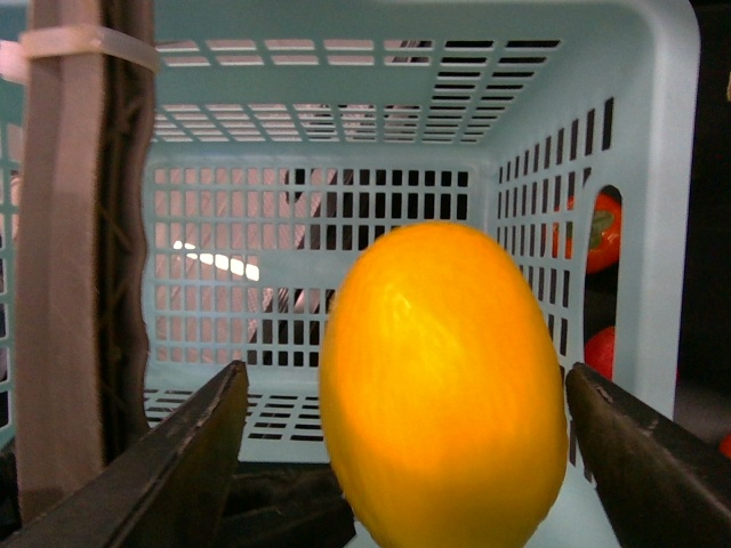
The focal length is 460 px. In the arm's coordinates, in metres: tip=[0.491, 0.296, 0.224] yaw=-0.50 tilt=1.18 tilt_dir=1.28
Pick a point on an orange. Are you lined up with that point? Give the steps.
Orange: at (442, 411)
Going straight down, the gripper lands at: (401, 381)
Error right in the picture ≈ 0.012 m
Error up in the picture ≈ -0.012 m
Picture right, in the arm's axes = (cos(yaw), sin(yaw)) = (cos(-0.50), sin(-0.50)) = (0.878, -0.479)
Picture up, in the arm's axes = (-sin(yaw), cos(yaw)) = (0.479, 0.878)
Move = error right * picture right + error up * picture up = 0.012 * (0.878, -0.479) + (-0.012) * (0.479, 0.878) = (0.005, -0.016) m
Target = tip + move = (0.491, 0.296) + (0.005, -0.016) = (0.496, 0.280) m
Distance to move = sqrt(0.005^2 + (-0.016)^2) = 0.017 m
Lined up (within 0.02 m)? 0.017 < 0.02, so yes
